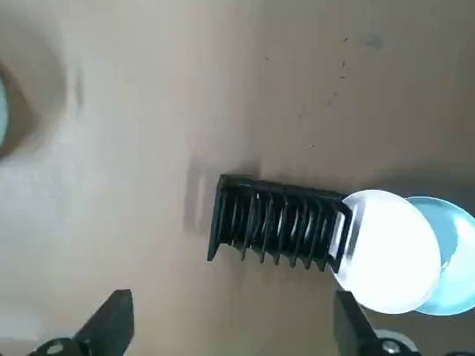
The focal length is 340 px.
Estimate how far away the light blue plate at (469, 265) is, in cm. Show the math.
Actual span ≈ 16.6 cm
Edges: (449, 202), (458, 312)
Span in pixels = √((458 - 449)² + (312 - 202)²) = 110 px
Depth = focal length · actual span / span in pixels = 340 · 16.6 / 110 = 51.3 cm
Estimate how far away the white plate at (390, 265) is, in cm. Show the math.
Actual span ≈ 17.9 cm
Edges: (382, 312), (396, 195)
Span in pixels = √((396 - 382)² + (312 - 195)²) = 118 px
Depth = focal length · actual span / span in pixels = 340 · 17.9 / 118 = 51.6 cm
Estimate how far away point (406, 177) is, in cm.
57.1
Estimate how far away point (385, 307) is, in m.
0.508
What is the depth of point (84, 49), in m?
0.520
